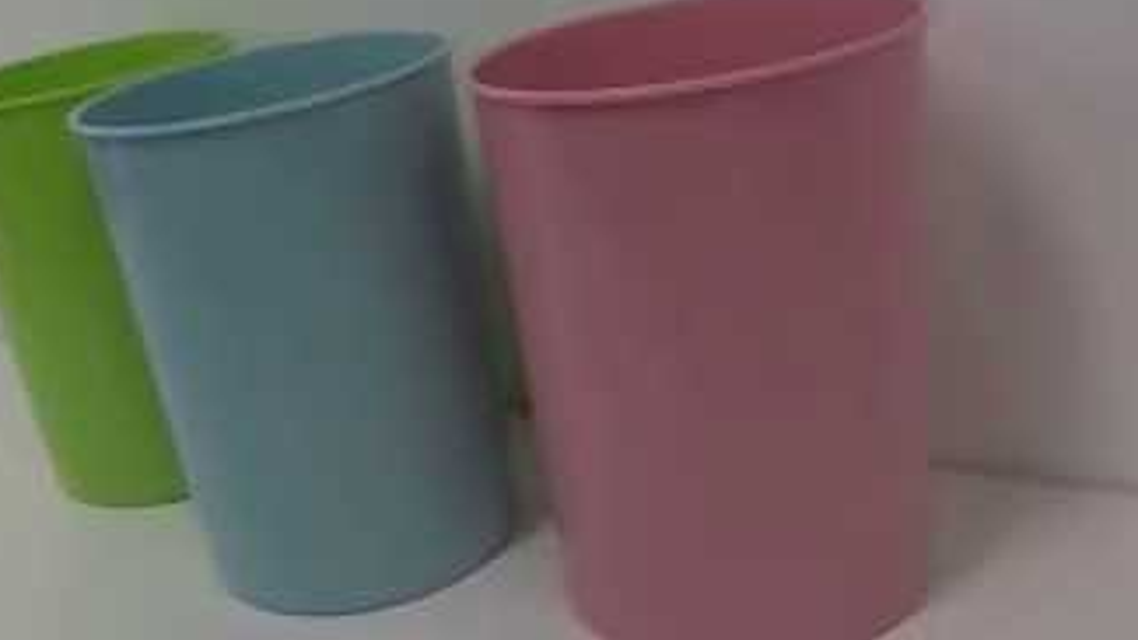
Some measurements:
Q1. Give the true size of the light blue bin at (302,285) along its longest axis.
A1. 10.5 inches.

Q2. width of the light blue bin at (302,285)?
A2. 5.5 inches.

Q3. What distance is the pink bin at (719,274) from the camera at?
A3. 17.4 inches.

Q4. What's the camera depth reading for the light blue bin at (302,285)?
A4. 21.1 inches.

